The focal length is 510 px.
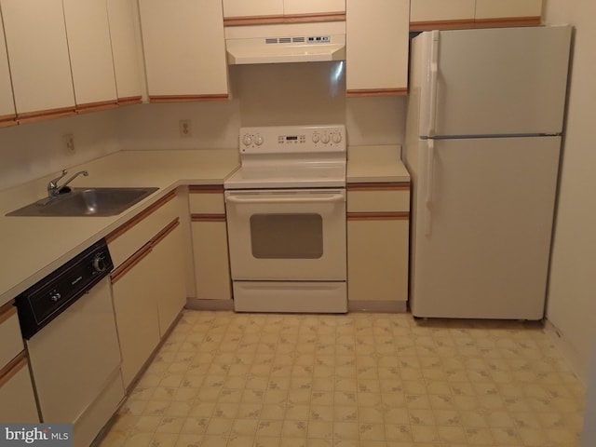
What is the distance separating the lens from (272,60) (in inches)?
114

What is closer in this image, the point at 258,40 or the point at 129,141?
the point at 258,40

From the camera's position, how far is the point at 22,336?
1.53 meters

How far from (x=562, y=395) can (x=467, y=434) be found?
0.55m

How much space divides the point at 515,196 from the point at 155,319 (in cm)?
195

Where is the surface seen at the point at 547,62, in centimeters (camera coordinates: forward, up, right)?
(246, 78, 120)

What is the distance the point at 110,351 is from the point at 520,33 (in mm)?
2355

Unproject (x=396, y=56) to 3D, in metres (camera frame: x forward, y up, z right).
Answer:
(2.90, 0.95, 0.56)

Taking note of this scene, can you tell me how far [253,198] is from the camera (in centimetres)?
290

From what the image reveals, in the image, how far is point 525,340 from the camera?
2.76 metres

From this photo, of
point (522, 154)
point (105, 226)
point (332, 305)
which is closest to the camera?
point (105, 226)

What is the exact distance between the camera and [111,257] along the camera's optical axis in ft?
6.75

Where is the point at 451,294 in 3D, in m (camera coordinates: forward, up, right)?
(2.85, -0.40, 0.86)

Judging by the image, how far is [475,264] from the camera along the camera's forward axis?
2770 mm

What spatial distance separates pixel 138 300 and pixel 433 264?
1554mm

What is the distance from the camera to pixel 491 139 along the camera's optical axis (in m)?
2.57

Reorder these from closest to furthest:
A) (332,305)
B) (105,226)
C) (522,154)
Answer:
(105,226)
(522,154)
(332,305)

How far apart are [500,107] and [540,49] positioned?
317 millimetres

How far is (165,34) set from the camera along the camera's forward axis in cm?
299

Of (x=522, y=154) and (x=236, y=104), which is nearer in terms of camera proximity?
(x=522, y=154)

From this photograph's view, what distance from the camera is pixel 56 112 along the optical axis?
2203mm

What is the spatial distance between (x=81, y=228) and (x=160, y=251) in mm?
675
